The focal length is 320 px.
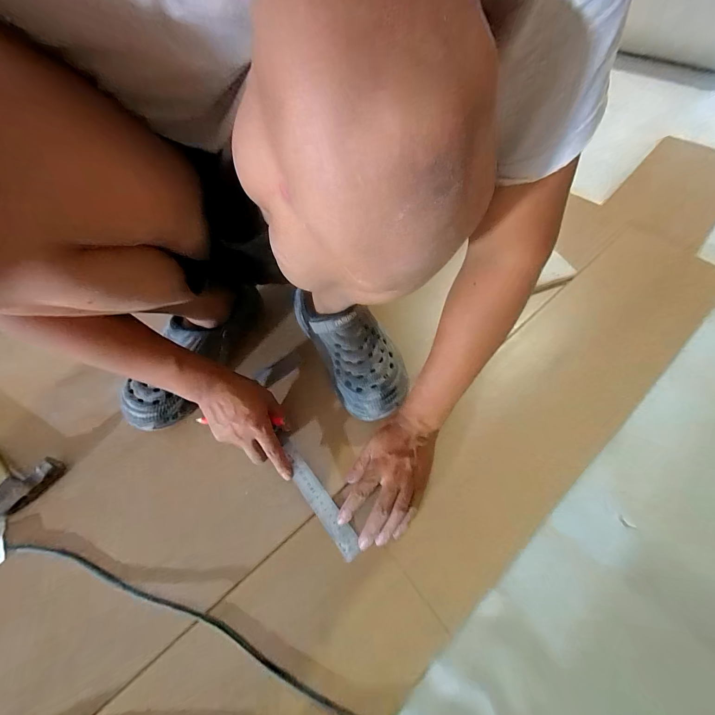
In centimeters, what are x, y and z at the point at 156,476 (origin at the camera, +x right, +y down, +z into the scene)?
(-31.5, 18.6, 49.4)

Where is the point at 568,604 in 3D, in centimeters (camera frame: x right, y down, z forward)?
(26.3, 30.9, 39.5)

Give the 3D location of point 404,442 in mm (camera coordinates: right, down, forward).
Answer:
(63, 114, 426)

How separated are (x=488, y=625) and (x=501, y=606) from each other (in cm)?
2.7

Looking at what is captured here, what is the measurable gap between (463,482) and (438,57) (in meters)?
0.460

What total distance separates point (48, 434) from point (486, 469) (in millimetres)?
685

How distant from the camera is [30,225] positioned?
0.563 feet

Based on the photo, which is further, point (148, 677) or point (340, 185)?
point (148, 677)

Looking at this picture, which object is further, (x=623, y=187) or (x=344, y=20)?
(x=623, y=187)

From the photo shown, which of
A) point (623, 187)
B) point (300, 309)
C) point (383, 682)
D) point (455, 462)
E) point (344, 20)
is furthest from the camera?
point (623, 187)

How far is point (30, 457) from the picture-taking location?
0.485 metres

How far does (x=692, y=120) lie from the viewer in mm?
992

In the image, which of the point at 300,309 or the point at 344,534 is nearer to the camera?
the point at 344,534

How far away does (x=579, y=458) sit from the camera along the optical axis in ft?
1.490

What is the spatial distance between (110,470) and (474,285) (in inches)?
23.40

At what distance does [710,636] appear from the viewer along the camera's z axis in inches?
14.71

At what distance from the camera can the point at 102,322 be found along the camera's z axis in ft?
1.149

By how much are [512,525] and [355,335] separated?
341mm

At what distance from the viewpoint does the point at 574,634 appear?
380 mm

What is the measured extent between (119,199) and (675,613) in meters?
0.706

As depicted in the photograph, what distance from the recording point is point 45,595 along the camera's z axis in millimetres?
419

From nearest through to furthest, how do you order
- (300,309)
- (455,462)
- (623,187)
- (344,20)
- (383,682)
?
(344,20) < (383,682) < (455,462) < (300,309) < (623,187)

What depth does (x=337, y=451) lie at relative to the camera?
19.12 inches
